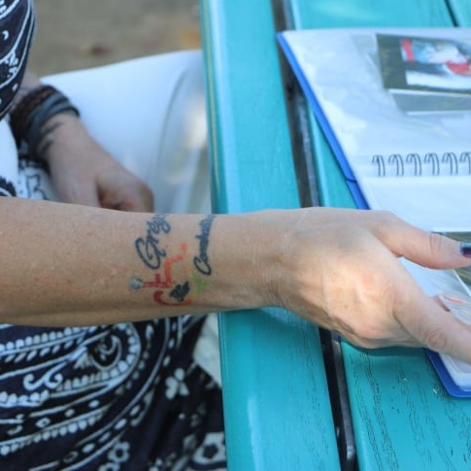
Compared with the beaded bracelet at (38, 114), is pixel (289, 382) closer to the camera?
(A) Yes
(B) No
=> (A)
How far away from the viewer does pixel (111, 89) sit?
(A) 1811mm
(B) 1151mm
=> (B)
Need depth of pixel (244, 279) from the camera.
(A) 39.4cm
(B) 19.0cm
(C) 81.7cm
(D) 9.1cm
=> (C)
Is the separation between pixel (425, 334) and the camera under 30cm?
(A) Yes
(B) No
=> (B)
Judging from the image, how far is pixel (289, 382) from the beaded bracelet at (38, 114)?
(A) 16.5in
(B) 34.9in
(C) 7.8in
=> (A)
